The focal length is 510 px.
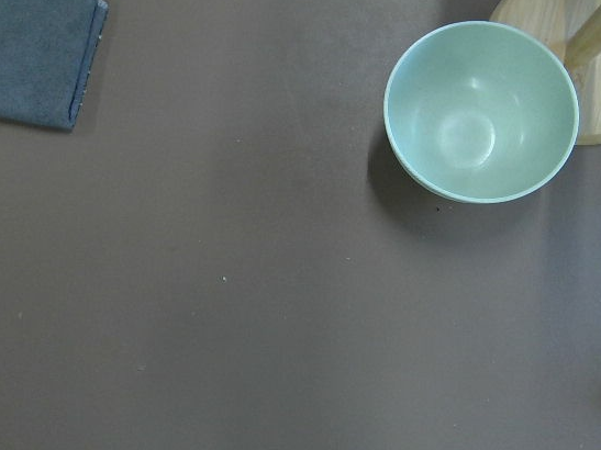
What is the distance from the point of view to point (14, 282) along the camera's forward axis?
40.8cm

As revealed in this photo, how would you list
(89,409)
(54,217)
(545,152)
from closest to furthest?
(545,152), (89,409), (54,217)

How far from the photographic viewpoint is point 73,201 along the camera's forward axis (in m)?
0.416

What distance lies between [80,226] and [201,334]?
13.2 centimetres

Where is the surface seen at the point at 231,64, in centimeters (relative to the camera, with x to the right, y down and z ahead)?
(-5.8, -13.5, 42.7)

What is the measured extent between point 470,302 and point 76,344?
30.4 centimetres

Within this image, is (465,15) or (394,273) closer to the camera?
(394,273)

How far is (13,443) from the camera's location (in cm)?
38.7

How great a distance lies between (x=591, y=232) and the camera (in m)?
0.386

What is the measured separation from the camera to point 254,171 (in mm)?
411

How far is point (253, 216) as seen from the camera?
1.329ft

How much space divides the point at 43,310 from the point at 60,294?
18 mm

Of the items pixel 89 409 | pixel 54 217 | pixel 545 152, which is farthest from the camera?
pixel 54 217

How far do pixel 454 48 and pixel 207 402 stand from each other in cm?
32.2

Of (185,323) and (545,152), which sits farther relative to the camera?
(185,323)

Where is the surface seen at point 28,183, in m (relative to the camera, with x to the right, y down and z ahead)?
(-0.223, -0.034, 0.421)

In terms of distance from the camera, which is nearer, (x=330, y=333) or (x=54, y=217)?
(x=330, y=333)

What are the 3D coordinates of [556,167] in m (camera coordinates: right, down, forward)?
(0.173, -0.039, 0.338)

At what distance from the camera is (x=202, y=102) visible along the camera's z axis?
424 mm

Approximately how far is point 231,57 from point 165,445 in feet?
1.020

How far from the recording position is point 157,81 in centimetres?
42.9

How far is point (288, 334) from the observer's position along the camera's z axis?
38.8 cm

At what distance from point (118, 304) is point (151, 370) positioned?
57 millimetres
